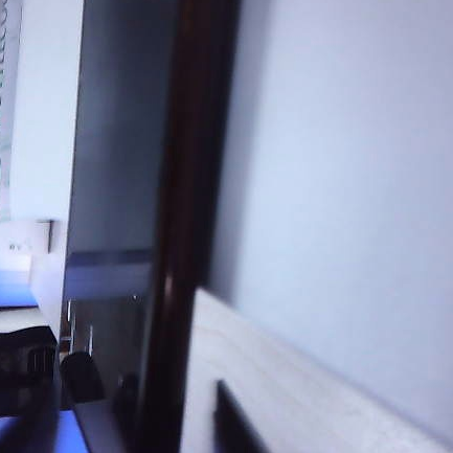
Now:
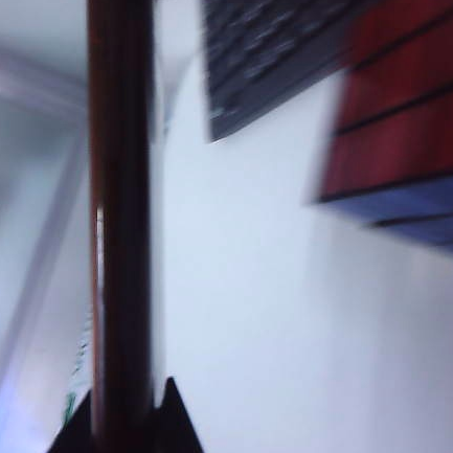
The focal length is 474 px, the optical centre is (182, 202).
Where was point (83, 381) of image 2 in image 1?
[6, 145]
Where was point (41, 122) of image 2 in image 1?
out of view
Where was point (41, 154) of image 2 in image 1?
out of view
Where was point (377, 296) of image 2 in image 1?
out of view
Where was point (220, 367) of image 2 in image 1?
out of view
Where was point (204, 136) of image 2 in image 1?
out of view
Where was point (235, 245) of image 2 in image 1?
out of view
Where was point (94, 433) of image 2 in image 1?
on the gripper
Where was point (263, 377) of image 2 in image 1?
out of view
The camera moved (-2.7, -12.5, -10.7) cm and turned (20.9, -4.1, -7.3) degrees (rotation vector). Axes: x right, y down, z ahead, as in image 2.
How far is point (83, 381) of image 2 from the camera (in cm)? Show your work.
Same point in image 1: (6, 145)
Lens distortion: small
With the camera's turn undone = (6, 145) rotated by (-20.9, 4.1, 7.3) degrees = (39, 299)
Disparity in y = 299 - 381 = -82 px
Pixels from centre = 299 - 202 = 97 px
Depth = (focal length · move down - pixels from centre · move ahead) / disparity = (474 · (-12.5) - 97 · (-10.7)) / (-82) = (-5925 - (-1037.9)) / (-82) = -4887.1 / (-82) = 59.6 cm
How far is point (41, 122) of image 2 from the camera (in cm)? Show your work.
Same point in image 1: out of view, so can't triangulate
Estimated depth ≈ 77.6 cm
